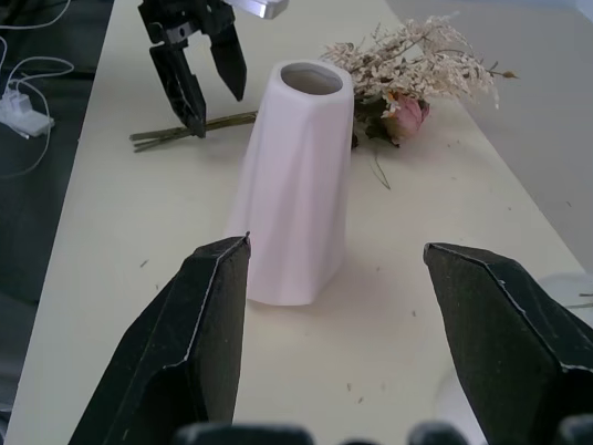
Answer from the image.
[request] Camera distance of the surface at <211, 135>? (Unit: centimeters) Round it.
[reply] about 40 centimetres
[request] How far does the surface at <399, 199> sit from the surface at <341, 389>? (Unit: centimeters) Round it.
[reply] about 18 centimetres
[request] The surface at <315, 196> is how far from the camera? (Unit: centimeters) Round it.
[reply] about 23 centimetres
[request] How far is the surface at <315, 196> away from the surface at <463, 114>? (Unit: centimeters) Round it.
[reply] about 34 centimetres
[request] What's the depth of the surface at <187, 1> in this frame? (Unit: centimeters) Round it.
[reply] about 30 centimetres
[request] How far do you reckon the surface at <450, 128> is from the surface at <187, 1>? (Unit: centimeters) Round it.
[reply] about 30 centimetres
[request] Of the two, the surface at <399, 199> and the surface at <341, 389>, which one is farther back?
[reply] the surface at <399, 199>
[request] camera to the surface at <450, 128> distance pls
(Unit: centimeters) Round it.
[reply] about 47 centimetres
